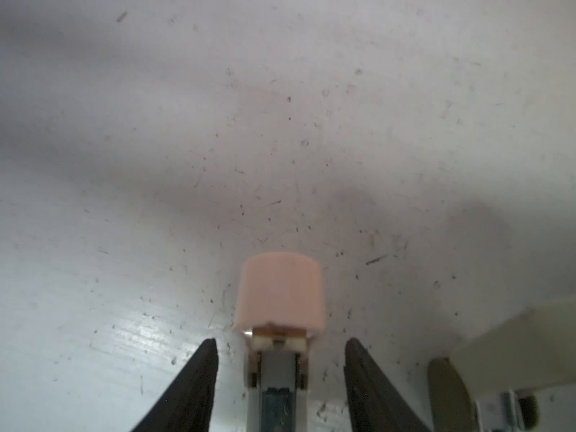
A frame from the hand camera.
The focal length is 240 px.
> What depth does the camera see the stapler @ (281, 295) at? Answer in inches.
around 2.1 inches
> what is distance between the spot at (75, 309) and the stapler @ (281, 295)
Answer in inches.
around 4.9 inches
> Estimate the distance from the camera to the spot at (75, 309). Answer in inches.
around 4.6 inches
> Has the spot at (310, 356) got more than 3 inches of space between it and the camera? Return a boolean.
true
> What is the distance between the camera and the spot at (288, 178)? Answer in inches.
around 5.0 inches
